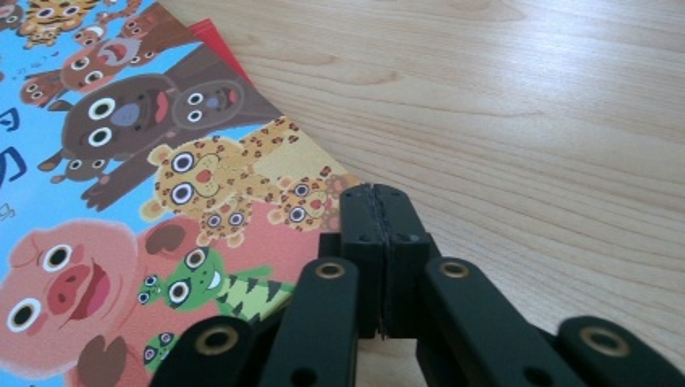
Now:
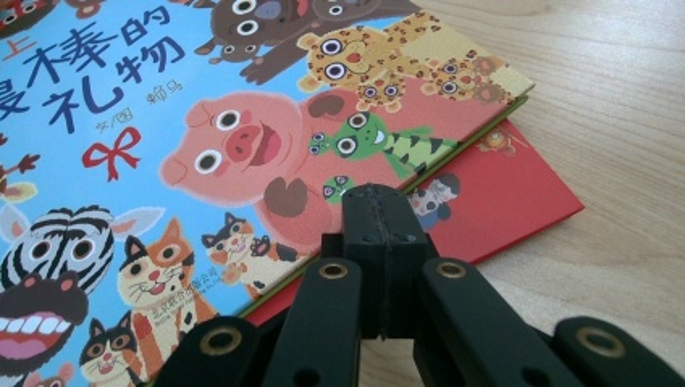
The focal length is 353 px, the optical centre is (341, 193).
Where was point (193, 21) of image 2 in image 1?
[43, 128]
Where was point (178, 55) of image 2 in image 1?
[19, 171]
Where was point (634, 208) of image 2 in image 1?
hidden
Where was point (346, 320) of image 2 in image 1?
on the gripper
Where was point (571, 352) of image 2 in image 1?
on the gripper
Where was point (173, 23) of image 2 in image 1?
[22, 129]
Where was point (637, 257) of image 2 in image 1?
hidden
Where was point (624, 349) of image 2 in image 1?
on the gripper
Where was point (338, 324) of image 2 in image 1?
on the gripper
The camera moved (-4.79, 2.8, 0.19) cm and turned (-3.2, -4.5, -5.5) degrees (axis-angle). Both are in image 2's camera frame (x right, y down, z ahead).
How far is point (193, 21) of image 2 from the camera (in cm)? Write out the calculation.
Match in image 1: (43, 128)
Lens distortion: small
With the camera's turn undone = (43, 128) rotated by (3.2, 4.5, 5.5) degrees = (92, 86)
Shift in x = 92 - 193 = -101 px
Pixels from centre = 92 - 341 = -249 px
Depth = (focal length * move right - pixels from centre * move ahead) / shift = (353 * (-4.79) - (-249) * 0.19) / (-101) = (-1690.87 - (-47.31)) / (-101) = -1643.56 / (-101) = 16.3 cm
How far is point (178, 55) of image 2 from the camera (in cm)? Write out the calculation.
Match in image 1: (19, 171)
Lens distortion: small
With the camera's turn undone = (19, 171) rotated by (3.2, 4.5, 5.5) degrees = (69, 125)
Shift in x = 69 - 178 = -109 px
Pixels from centre = 69 - 341 = -272 px
Depth = (focal length * move right - pixels from centre * move ahead) / shift = (353 * (-4.79) - (-272) * 0.19) / (-109) = (-1690.87 - (-51.68)) / (-109) = -1639.19 / (-109) = 15.0 cm
